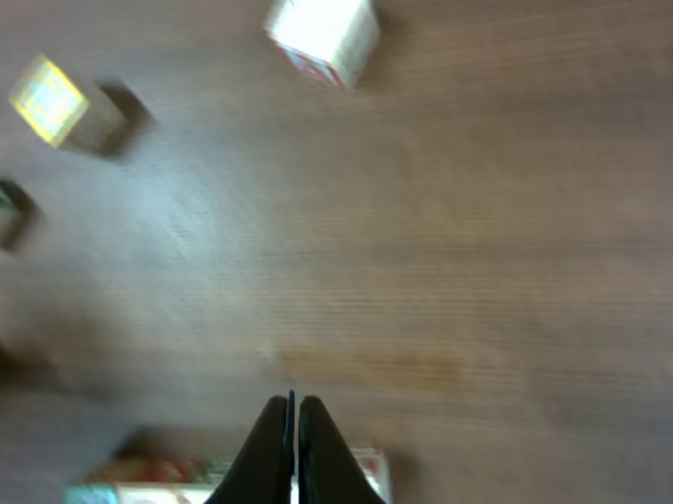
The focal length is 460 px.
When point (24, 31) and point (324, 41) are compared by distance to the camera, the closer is point (324, 41).
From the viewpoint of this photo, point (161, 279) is 22.5 cm away.
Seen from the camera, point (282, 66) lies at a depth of 21.2 cm.
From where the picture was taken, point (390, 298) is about 20.3 cm away.
